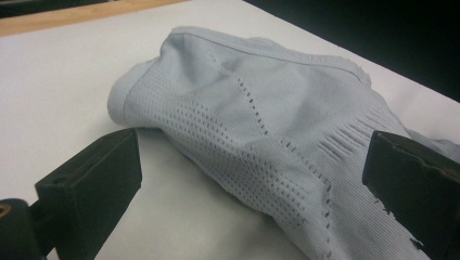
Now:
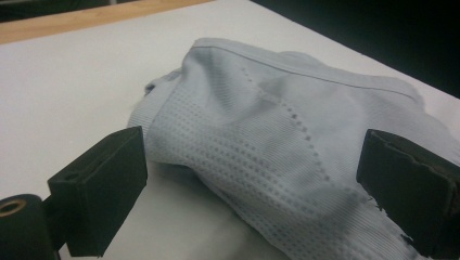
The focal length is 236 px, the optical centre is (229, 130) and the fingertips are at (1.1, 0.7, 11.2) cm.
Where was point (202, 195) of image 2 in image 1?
[171, 155]
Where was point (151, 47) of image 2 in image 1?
[140, 37]
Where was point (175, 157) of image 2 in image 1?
[145, 118]
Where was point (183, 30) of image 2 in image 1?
[171, 23]
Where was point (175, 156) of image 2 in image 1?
[145, 117]
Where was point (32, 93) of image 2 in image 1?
[31, 77]
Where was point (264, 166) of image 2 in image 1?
[213, 122]
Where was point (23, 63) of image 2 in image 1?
[24, 52]
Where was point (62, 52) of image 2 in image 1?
[59, 42]
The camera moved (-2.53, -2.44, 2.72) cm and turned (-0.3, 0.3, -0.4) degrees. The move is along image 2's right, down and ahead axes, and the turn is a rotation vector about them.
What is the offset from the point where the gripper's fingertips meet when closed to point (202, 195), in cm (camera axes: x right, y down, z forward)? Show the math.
In image 1: (171, 155)
Lens distortion: small
With the camera's turn undone = (171, 155) rotated by (0.3, -0.3, 0.4) degrees = (170, 153)
Disparity in y = 153 − 195 = -42 px
Pixels from centre = 153 − 130 = 23 px
Depth = (focal length × move down − pixels from centre × move ahead) ÷ disparity = (236 × (-2.44) − 23 × 2.72) ÷ (-42) = (-575.84 − 62.56) ÷ (-42) = -638.4 ÷ (-42) = 15.2 cm
Right of the camera = (x − centre x) × depth ÷ focal length = (202 − 229) × 15.2 ÷ 236 = -1.7 cm
Down from the camera = (y − centre y) × depth ÷ focal length = (195 − 130) × 15.2 ÷ 236 = 4.2 cm
From the fingertips = (right, down, depth) − fingertips = (-1.7, 4.2, 15.2) − (1.1, 0.7, 11.2) = (-2.8, 3.5, 4.0) cm
Between the fingers? no
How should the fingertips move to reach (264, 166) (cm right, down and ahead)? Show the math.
In image 1: (213, 122)
Lens distortion: small
With the camera's turn undone = (213, 122) rotated by (0.3, -0.3, 0.4) degrees = (212, 121)
Disparity in x = 212 − 264 = -52 px
Pixels from centre = 212 − 229 = -17 px
Depth = (focal length × move right − pixels from centre × move ahead) ÷ disparity = (236 × (-2.53) − (-17) × 2.72) ÷ (-52) = (-597.08 − (-46.24)) ÷ (-52) = -550.84 ÷ (-52) = 10.6 cm
Right of the camera = (x − centre x) × depth ÷ focal length = (264 − 229) × 10.6 ÷ 236 = 1.6 cm
Down from the camera = (y − centre y) × depth ÷ focal length = (166 − 130) × 10.6 ÷ 236 = 1.6 cm
From the fingertips = (right, down, depth) − fingertips = (1.6, 1.6, 10.6) − (1.1, 0.7, 11.2) = (0.5, 0.9, -0.6) cm
Between the fingers? yes
